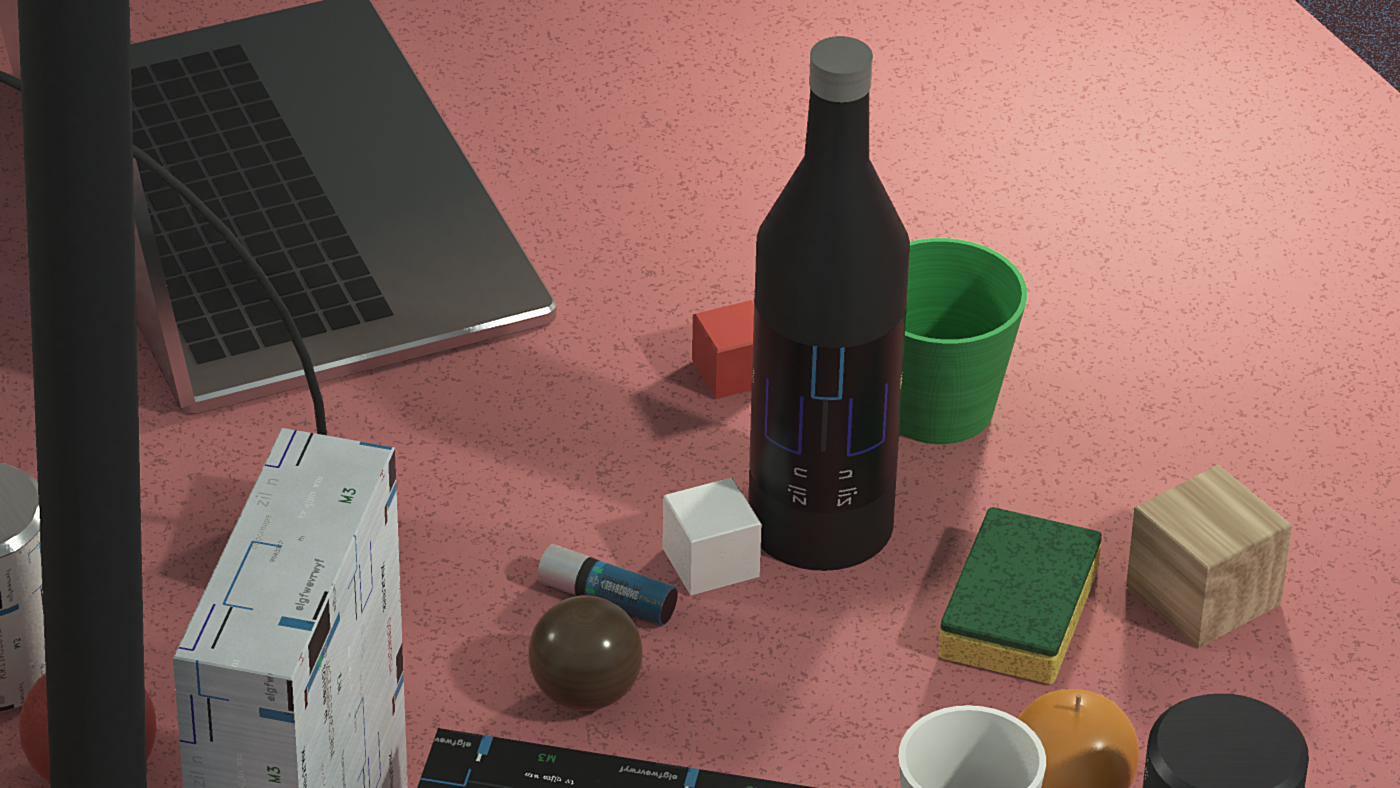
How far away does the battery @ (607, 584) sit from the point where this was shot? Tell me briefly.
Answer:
The camera is 2.30 meters from the battery @ (607, 584).
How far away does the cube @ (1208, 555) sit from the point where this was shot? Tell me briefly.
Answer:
The camera is 2.27 meters from the cube @ (1208, 555).
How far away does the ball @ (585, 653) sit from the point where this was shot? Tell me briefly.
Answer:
The camera is 2.22 meters from the ball @ (585, 653).
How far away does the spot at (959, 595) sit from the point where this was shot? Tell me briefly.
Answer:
The camera is 2.29 meters from the spot at (959, 595).
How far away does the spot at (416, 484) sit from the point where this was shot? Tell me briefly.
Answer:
The camera is 2.39 meters from the spot at (416, 484).
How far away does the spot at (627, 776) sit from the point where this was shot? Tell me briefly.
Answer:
The camera is 2.14 meters from the spot at (627, 776).
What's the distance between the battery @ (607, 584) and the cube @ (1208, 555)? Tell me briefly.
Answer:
Close to 0.30 meters.
